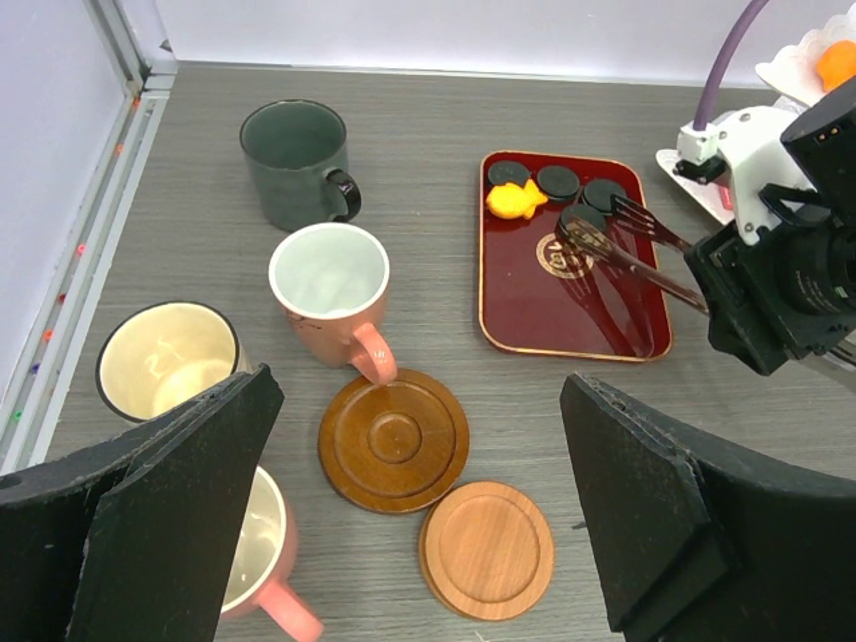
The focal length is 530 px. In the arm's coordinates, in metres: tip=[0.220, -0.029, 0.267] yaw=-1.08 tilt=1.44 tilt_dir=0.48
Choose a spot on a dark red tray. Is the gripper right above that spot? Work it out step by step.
Dark red tray: pixel (583, 308)
Spot straight below the gripper: (400, 544)
Error right in the picture: about 0.161 m
Error up in the picture: about 0.200 m
Picture right, in the arm's axes = (cos(yaw), sin(yaw)) = (cos(-1.08), sin(-1.08)) = (0.471, -0.882)
Picture up, in the arm's axes = (-sin(yaw), cos(yaw)) = (0.882, 0.471)
Move = error right * picture right + error up * picture up = 0.161 * (0.471, -0.882) + 0.200 * (0.882, 0.471) = (0.252, -0.048) m
New position = tip + move = (0.220, -0.029) + (0.252, -0.048) = (0.472, -0.077) m
Distance to move = sqrt(0.252^2 + (-0.048)^2) = 0.257 m
Lined up (within 0.02 m)? 0.257 >= 0.02, so no
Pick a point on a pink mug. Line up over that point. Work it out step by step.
Pink mug: pixel (328, 270)
Spot straight below the gripper: (400, 544)
Error right in the picture: about -0.061 m
Error up in the picture: about 0.188 m
Picture right, in the arm's axes = (cos(yaw), sin(yaw)) = (cos(-1.08), sin(-1.08)) = (0.471, -0.882)
Picture up, in the arm's axes = (-sin(yaw), cos(yaw)) = (0.882, 0.471)
Move = error right * picture right + error up * picture up = -0.061 * (0.471, -0.882) + 0.188 * (0.882, 0.471) = (0.137, 0.142) m
New position = tip + move = (0.220, -0.029) + (0.137, 0.142) = (0.357, 0.113) m
Distance to move = sqrt(0.137^2 + 0.142^2) = 0.197 m
Lined up before the move (within 0.02 m)? 0.197 >= 0.02, so no
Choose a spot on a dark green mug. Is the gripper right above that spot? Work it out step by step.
Dark green mug: pixel (292, 139)
Spot straight below the gripper: (400, 544)
Error right in the picture: about -0.110 m
Error up in the picture: about 0.342 m
Picture right, in the arm's axes = (cos(yaw), sin(yaw)) = (cos(-1.08), sin(-1.08)) = (0.471, -0.882)
Picture up, in the arm's axes = (-sin(yaw), cos(yaw)) = (0.882, 0.471)
Move = error right * picture right + error up * picture up = -0.110 * (0.471, -0.882) + 0.342 * (0.882, 0.471) = (0.250, 0.258) m
New position = tip + move = (0.220, -0.029) + (0.250, 0.258) = (0.470, 0.229) m
Distance to move = sqrt(0.250^2 + 0.258^2) = 0.359 m
Lined up (within 0.02 m)? 0.359 >= 0.02, so no
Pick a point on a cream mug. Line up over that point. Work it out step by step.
Cream mug: pixel (174, 348)
Spot straight below the gripper: (400, 544)
Error right in the picture: about -0.166 m
Error up in the picture: about 0.123 m
Picture right, in the arm's axes = (cos(yaw), sin(yaw)) = (cos(-1.08), sin(-1.08)) = (0.471, -0.882)
Picture up, in the arm's axes = (-sin(yaw), cos(yaw)) = (0.882, 0.471)
Move = error right * picture right + error up * picture up = -0.166 * (0.471, -0.882) + 0.123 * (0.882, 0.471) = (0.030, 0.204) m
New position = tip + move = (0.220, -0.029) + (0.030, 0.204) = (0.250, 0.175) m
Distance to move = sqrt(0.030^2 + 0.204^2) = 0.206 m
Lined up before the move (within 0.02 m)? 0.206 >= 0.02, so no
